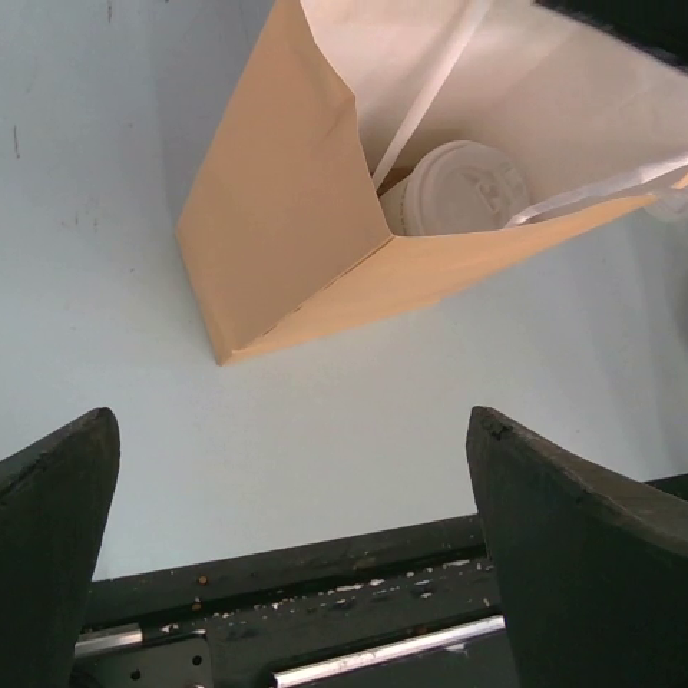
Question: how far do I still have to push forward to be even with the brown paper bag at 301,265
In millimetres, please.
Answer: 136mm.

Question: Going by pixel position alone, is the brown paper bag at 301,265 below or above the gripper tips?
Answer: Above.

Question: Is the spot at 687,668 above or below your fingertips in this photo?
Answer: Below.

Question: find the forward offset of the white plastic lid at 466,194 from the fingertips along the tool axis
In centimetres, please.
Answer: 25.0cm.

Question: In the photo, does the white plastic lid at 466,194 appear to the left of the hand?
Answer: Nope.

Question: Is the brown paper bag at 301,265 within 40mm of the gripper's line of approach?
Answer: Nope.

